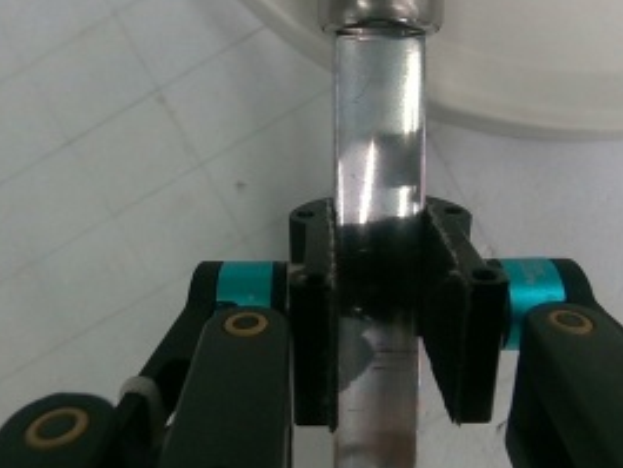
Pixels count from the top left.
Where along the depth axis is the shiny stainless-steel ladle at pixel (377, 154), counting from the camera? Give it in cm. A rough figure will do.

8 centimetres.

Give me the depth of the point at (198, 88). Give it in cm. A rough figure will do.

11 centimetres.

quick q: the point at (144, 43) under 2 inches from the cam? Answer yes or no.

No.

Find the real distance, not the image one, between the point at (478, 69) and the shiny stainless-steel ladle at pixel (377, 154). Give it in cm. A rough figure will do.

3 centimetres.

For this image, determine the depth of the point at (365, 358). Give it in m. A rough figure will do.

0.09 metres.

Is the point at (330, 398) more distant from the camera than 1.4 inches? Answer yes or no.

Yes.

